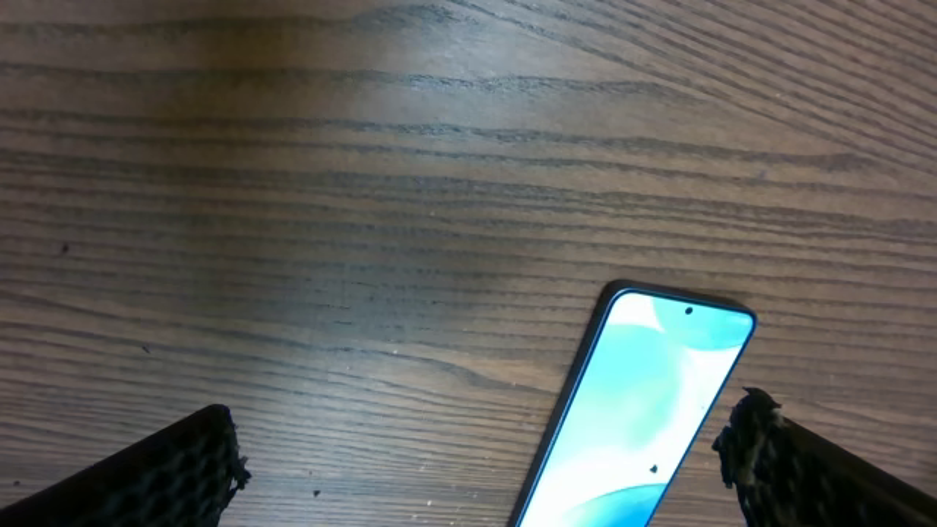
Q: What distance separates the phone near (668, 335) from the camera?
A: 20.4 centimeters
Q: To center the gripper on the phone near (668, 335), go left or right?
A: Right
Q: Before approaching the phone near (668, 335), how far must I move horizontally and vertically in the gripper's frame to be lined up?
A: Right by 8.6 centimeters, then down by 4.5 centimeters
